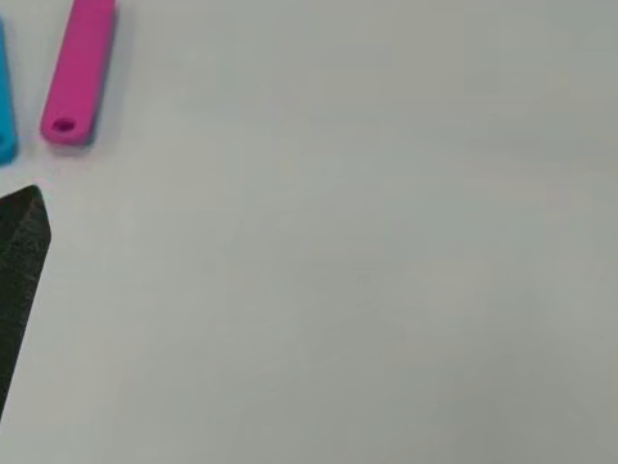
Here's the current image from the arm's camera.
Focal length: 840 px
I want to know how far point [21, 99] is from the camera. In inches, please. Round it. 14
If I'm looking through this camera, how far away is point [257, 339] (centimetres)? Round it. 28
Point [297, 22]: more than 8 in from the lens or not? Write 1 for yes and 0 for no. 1
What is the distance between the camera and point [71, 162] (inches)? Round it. 13
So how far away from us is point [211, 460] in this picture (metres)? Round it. 0.24
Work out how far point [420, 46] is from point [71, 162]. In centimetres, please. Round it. 20
